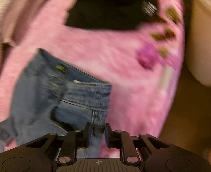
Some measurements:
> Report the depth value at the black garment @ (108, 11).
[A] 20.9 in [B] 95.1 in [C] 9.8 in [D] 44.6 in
C
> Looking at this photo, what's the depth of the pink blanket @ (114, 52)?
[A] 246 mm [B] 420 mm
A
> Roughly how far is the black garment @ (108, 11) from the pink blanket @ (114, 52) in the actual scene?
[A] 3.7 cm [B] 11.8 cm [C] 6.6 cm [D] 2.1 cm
B
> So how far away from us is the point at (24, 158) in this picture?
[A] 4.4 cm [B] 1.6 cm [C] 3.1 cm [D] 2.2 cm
A
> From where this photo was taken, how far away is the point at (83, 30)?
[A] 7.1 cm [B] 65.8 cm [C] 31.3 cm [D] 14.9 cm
C
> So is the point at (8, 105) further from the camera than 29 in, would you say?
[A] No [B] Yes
A
